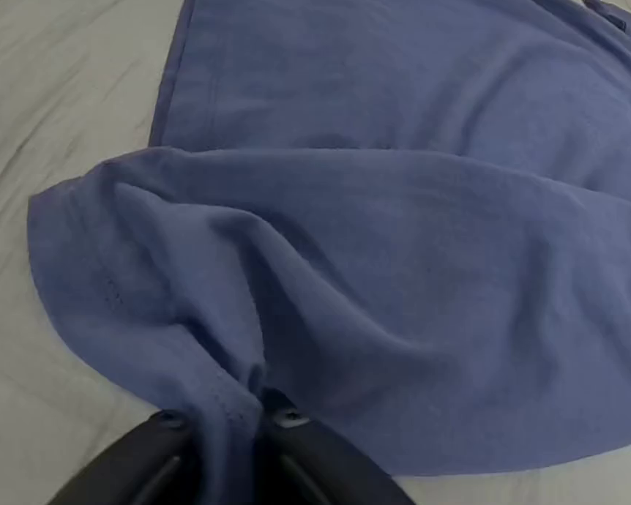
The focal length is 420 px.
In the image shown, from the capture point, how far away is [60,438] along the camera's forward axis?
9.8 centimetres

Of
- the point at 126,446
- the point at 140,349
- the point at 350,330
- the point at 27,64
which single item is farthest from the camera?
the point at 27,64

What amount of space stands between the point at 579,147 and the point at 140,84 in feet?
0.81

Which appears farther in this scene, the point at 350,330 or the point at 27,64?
the point at 27,64

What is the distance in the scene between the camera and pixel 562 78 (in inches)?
9.82

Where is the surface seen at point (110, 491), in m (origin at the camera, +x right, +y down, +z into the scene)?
(-0.034, 0.044, 0.060)

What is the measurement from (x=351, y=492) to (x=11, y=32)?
239 mm

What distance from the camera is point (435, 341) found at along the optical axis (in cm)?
14.0

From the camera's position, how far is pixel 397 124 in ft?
0.60

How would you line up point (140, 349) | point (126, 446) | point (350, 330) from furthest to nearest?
point (350, 330) > point (140, 349) > point (126, 446)

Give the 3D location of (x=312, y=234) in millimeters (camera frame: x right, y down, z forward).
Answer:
(-1, -6, 141)

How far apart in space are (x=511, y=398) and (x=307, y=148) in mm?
121

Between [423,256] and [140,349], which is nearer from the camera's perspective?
[140,349]

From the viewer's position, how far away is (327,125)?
17.2 centimetres

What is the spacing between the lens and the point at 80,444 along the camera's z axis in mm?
100

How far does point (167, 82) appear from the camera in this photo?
0.16m

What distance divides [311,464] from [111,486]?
37 millimetres

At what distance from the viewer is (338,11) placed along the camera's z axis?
0.21 m

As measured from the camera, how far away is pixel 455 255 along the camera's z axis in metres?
0.15

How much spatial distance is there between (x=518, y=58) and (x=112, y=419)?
11.63 inches

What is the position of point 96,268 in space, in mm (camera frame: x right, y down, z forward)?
(-67, 6, 116)

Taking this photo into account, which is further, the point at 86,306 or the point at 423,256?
the point at 423,256

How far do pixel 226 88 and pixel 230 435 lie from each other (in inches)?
5.48
